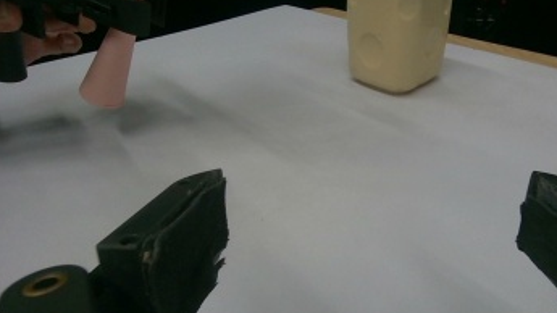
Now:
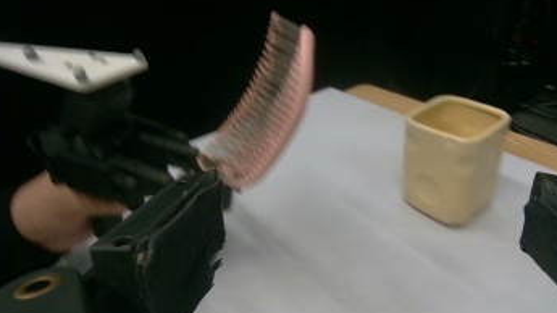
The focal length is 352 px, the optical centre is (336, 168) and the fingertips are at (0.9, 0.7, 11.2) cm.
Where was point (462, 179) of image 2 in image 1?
[406, 27]
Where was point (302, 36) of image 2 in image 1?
out of view
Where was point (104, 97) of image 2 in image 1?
out of view
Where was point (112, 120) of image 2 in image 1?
out of view
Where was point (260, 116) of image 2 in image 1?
out of view
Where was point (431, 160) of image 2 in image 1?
[374, 12]
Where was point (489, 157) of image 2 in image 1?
[434, 7]
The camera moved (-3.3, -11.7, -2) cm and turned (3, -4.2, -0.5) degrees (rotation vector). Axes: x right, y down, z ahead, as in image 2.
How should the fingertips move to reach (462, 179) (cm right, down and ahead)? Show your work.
In image 1: (406, 27)
Lens distortion: small
Corrected for the turn = (406, 27) rotated by (-3, 4.2, 0.5) degrees = (433, 46)
Parallax in y = 46 - 179 = -133 px
Pixels from centre = 46 - 168 = -122 px
Depth = (focal length * move down - pixels from centre * move ahead) / parallax = (352 * (-11.7) - (-122) * (-2)) / (-133) = (-4118.4 - 244) / (-133) = -4362.4 / (-133) = 32.8 cm
Right of the camera = (x - centre x) * depth / focal length = (462 - 336) * 32.8 / 352 = 11.7 cm
Down from the camera = (y - centre y) * depth / focal length = (179 - 168) * 32.8 / 352 = 1.0 cm
Offset = (right, down, depth) - fingertips = (11.7, 1.0, 32.8) - (0.9, 0.7, 11.2) = (10.8, 0.3, 21.6) cm
Between the fingers? no
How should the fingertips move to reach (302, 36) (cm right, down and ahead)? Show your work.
In image 1: out of view, so can't triangulate
Depth by eye ~ 20.4 cm
Right of the camera = (x - centre x) * depth / focal length = (302 - 336) * 20.4 / 352 = -2.0 cm
Down from the camera = (y - centre y) * depth / focal length = (36 - 168) * 20.4 / 352 = -7.6 cm
Offset = (right, down, depth) - fingertips = (-2.0, -7.6, 20.4) - (0.9, 0.7, 11.2) = (-2.9, -8.3, 9.2) cm
Between the fingers? no
